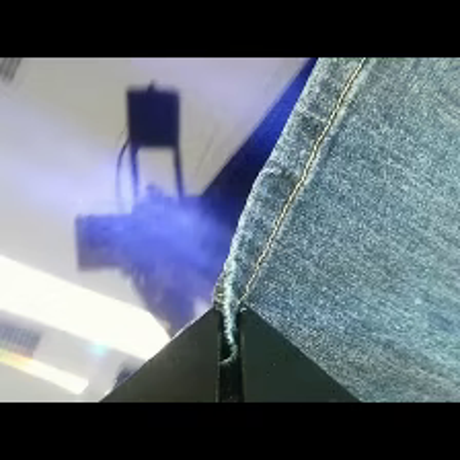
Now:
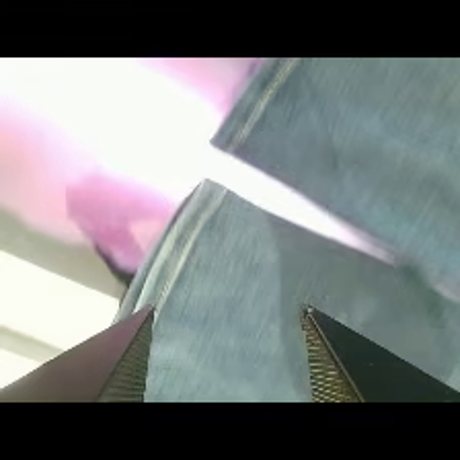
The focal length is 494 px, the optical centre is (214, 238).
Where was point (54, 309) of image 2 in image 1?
out of view
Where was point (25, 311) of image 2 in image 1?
out of view
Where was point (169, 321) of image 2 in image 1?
out of view
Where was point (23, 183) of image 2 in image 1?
out of view
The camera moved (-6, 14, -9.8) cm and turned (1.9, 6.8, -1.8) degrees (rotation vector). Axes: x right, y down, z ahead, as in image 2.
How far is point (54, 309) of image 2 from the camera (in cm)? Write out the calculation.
In image 1: out of view, so can't triangulate
Estimated depth ≈ 33.4 cm
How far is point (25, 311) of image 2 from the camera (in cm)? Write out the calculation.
In image 1: out of view, so can't triangulate
Estimated depth ≈ 33.1 cm
